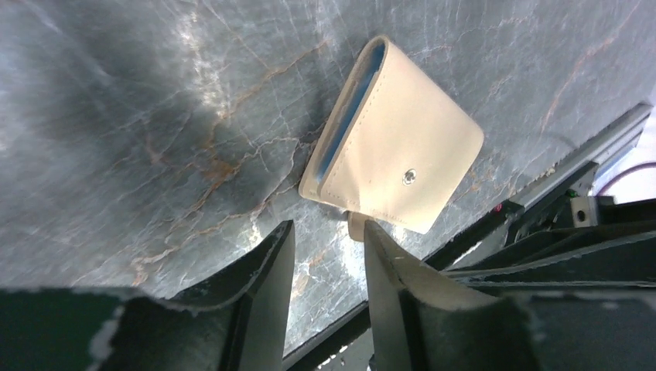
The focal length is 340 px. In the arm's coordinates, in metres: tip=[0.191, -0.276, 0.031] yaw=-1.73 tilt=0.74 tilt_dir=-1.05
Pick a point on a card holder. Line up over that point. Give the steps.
Card holder: pixel (399, 143)
Where the gripper would land: (303, 208)
Error right in the picture ≈ 0.042 m
Error up in the picture ≈ 0.031 m
Picture right, in the arm's axes = (cos(yaw), sin(yaw)) = (cos(-1.73), sin(-1.73)) = (-0.159, -0.987)
Picture up, in the arm's axes = (-sin(yaw), cos(yaw)) = (0.987, -0.159)
Move = error right × picture right + error up × picture up = 0.042 × (-0.159, -0.987) + 0.031 × (0.987, -0.159) = (0.024, -0.046) m
New position = tip + move = (0.191, -0.276) + (0.024, -0.046) = (0.215, -0.322) m
Distance to move = √(0.024² + (-0.046)²) = 0.052 m
Lined up before the move (within 0.02 m)? 0.052 ≥ 0.02, so no
